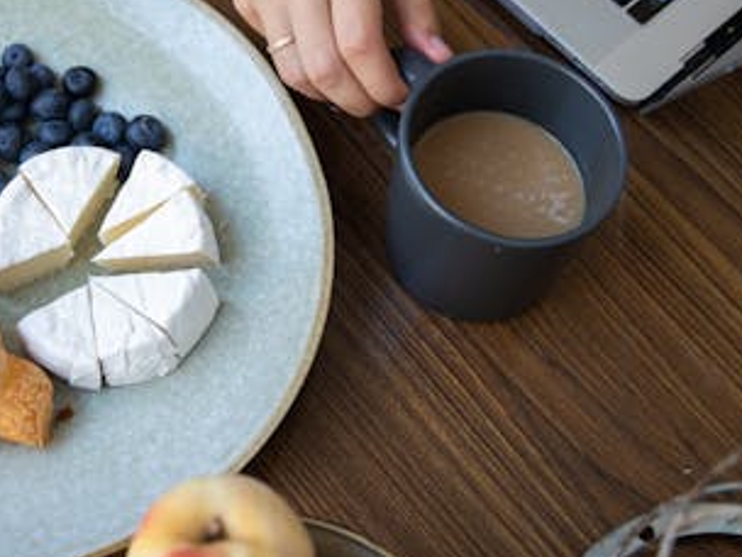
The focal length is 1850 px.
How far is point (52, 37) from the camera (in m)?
0.803
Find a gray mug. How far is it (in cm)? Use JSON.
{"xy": [472, 247], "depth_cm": 69.7}
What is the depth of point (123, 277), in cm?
73.4
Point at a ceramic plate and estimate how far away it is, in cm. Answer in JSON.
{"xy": [108, 433], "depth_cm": 71.4}
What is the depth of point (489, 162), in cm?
73.0
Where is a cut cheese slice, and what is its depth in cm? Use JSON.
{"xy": [164, 238], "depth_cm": 74.1}
